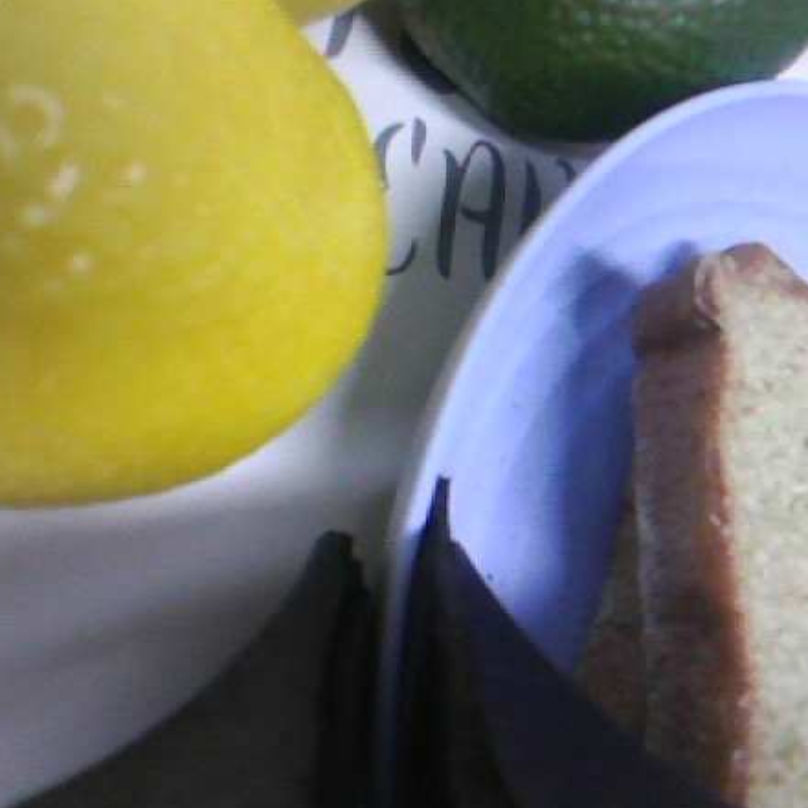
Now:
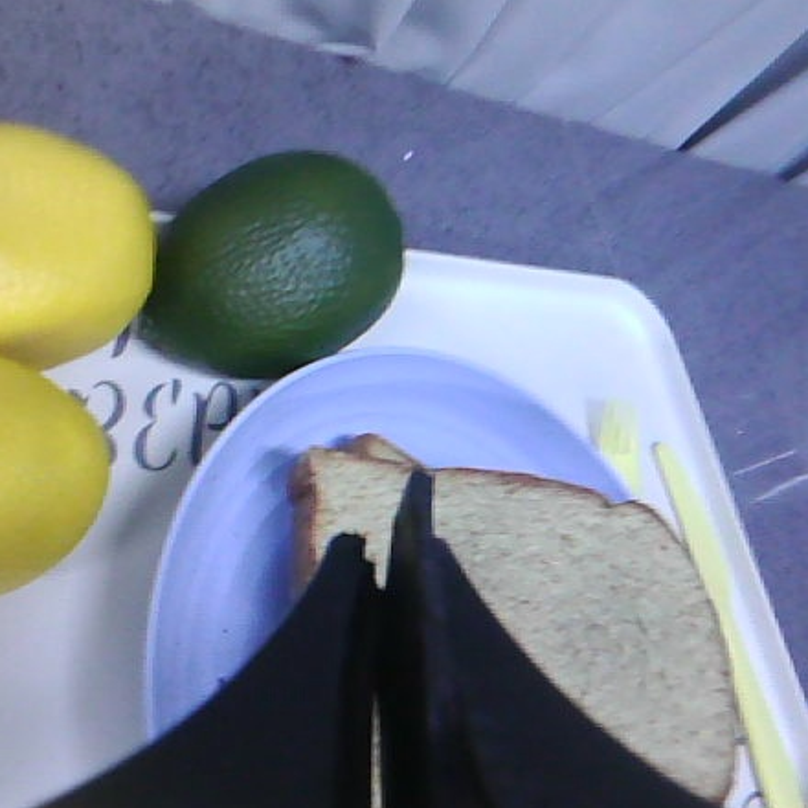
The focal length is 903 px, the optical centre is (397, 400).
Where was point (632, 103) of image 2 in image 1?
out of view
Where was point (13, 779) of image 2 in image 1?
out of view
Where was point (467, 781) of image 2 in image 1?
on the gripper
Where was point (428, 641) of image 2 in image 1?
on the gripper
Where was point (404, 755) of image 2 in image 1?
on the gripper
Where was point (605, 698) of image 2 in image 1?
out of view
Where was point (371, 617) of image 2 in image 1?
on the gripper
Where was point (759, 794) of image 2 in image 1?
out of view
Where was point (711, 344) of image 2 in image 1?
out of view
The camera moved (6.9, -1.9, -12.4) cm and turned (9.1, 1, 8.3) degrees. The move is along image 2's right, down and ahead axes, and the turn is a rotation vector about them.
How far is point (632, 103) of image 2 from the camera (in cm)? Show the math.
Same point in image 1: out of view, so can't triangulate
Estimated depth ≈ 50.1 cm
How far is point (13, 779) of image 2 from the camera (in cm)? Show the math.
Same point in image 1: out of view, so can't triangulate
Estimated depth ≈ 21.9 cm
